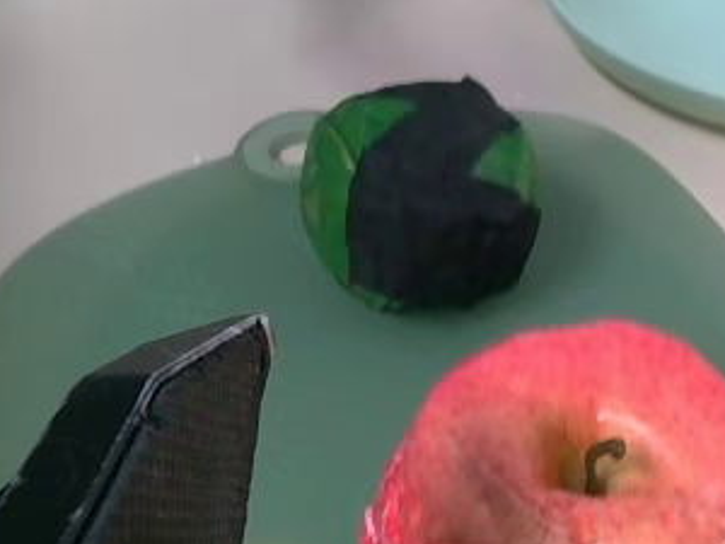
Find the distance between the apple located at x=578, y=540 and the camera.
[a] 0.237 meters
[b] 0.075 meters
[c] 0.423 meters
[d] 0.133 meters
d
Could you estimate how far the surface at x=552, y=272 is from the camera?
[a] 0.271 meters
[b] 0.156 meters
a
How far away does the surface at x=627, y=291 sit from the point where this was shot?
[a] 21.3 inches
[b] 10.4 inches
b
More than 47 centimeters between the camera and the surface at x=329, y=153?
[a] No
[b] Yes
a
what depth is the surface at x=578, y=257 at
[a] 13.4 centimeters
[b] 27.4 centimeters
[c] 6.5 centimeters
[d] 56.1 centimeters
b
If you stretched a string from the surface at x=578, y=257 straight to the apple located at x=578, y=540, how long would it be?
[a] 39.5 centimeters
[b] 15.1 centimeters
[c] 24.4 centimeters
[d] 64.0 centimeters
b
